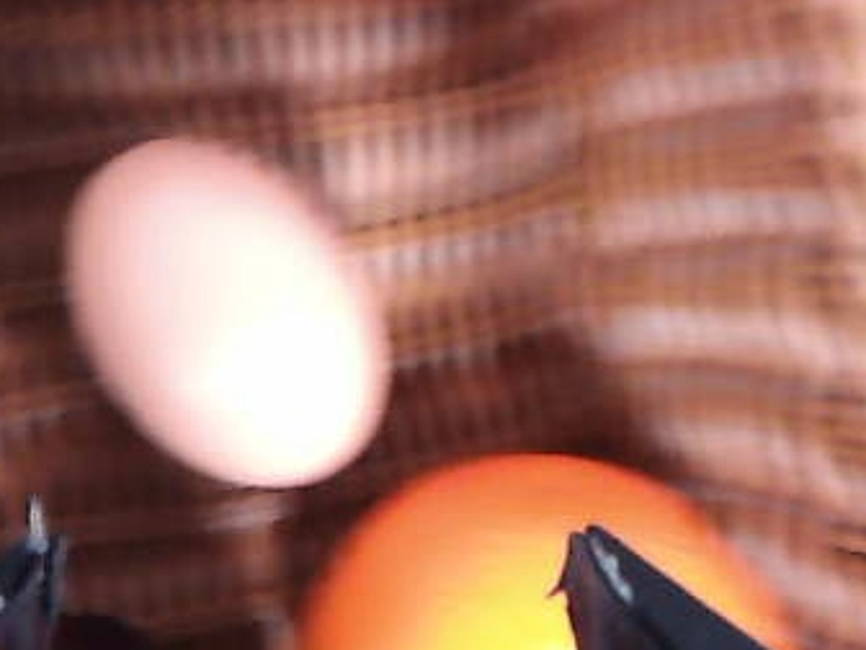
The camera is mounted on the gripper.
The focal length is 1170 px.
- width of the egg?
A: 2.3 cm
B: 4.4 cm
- B
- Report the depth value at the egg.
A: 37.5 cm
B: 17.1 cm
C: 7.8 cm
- B
